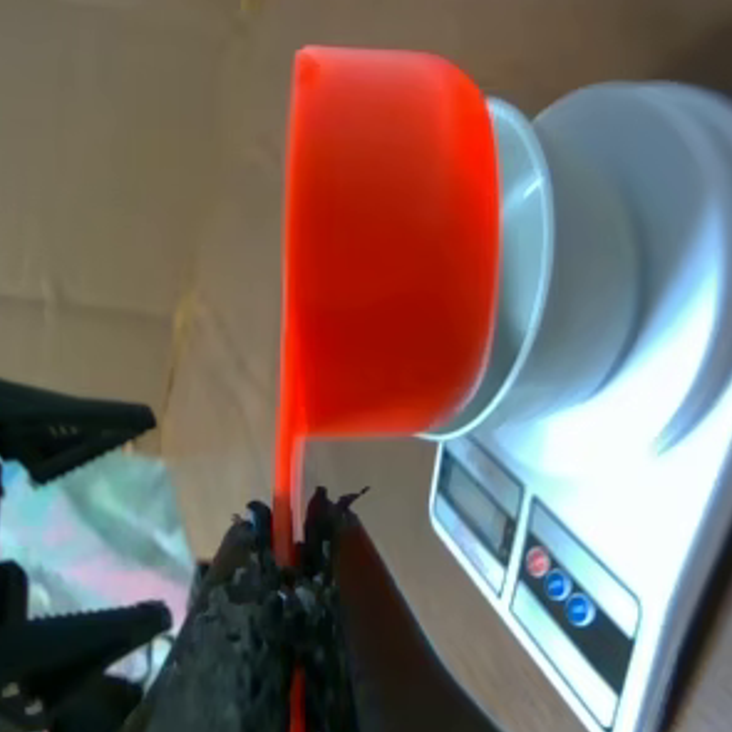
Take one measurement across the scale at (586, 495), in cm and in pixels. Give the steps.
True size ≈ 22.2 cm
Opposite edges: (541, 672), (709, 93)
Apparent size = √((709 − 541)² + (672 − 93)²) = 603 px
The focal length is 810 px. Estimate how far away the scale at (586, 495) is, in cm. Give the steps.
Depth = focal length × true size / apparent size = 810 × 22.2 / 603 = 29.8 cm
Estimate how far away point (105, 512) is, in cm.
116.6
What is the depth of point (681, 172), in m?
0.244
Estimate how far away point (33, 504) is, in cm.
113.5
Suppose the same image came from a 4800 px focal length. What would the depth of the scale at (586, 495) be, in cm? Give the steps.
Depth = focal length × true size / apparent size = 4800 × 22.2 / 603 = 176.7 cm
